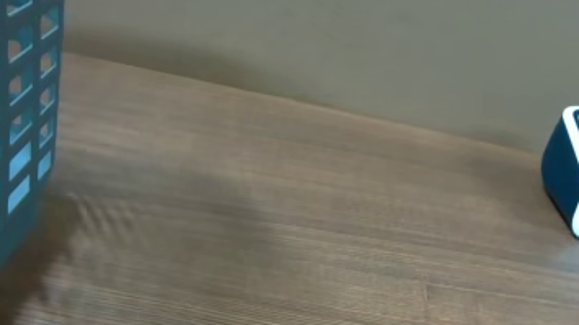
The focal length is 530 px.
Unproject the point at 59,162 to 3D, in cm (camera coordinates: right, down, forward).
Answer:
(-17.8, 0.0, 44.0)

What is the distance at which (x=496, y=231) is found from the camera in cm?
45.0

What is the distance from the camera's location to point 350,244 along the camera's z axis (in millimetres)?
403

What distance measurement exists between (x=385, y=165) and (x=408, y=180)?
0.098ft

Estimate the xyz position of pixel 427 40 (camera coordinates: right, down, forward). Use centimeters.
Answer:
(15.1, -13.3, 56.8)

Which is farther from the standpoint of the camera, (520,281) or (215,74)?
(215,74)

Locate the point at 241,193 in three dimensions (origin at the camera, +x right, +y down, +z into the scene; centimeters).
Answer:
(-3.7, 2.5, 43.9)

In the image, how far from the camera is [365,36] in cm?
57.6

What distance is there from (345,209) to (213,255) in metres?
0.125

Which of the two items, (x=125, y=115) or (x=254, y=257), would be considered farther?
(x=125, y=115)

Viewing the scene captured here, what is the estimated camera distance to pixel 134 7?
600 millimetres

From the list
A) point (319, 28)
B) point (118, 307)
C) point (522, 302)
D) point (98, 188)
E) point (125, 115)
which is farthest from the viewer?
point (319, 28)

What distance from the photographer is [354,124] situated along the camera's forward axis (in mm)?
590

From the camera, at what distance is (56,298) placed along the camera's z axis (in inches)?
12.58

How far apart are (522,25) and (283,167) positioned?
0.984 ft

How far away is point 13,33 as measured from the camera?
0.267 meters

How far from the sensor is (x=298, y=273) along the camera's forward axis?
0.366m

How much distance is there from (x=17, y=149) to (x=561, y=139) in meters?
0.449

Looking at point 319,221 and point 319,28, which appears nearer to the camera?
point 319,221

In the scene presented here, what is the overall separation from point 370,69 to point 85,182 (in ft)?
1.055

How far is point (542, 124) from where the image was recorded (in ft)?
1.945

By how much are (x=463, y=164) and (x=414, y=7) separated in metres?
0.174

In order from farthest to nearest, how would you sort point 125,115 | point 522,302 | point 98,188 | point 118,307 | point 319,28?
1. point 319,28
2. point 125,115
3. point 98,188
4. point 522,302
5. point 118,307
